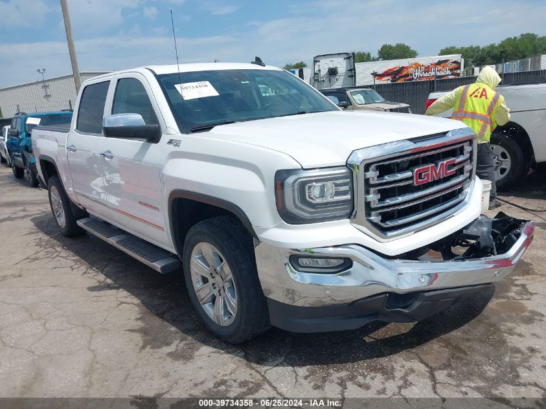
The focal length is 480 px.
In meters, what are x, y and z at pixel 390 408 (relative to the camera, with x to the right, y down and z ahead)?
(0.65, 1.12, 2.66)

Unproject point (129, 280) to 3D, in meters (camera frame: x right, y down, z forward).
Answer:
(-1.46, 0.77, 4.93)

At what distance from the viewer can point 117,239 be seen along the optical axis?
4.79 metres

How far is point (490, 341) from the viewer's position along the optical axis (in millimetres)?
3270

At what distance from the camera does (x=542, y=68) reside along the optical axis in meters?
32.5

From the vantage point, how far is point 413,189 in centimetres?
298

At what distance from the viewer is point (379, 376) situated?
295 cm

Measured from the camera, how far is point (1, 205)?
978 centimetres

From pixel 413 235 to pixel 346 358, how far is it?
3.06 ft

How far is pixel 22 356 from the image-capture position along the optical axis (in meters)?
3.53

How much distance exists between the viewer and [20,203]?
32.3ft

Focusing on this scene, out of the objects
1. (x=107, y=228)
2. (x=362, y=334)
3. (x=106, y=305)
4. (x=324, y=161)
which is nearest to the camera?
(x=324, y=161)

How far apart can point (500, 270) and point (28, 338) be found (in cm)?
350

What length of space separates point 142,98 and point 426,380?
3065mm

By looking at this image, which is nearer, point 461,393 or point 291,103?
point 461,393

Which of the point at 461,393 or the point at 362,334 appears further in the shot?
the point at 362,334

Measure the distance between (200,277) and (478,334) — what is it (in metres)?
2.00

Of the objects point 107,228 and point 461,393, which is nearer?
point 461,393

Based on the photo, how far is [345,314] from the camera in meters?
2.80

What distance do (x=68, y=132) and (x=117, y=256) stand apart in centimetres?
154

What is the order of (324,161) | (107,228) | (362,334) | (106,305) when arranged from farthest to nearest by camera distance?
1. (107,228)
2. (106,305)
3. (362,334)
4. (324,161)

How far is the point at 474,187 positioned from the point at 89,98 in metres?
4.06

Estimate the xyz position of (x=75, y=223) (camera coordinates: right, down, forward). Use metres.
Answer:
(-2.60, 0.25, 6.38)
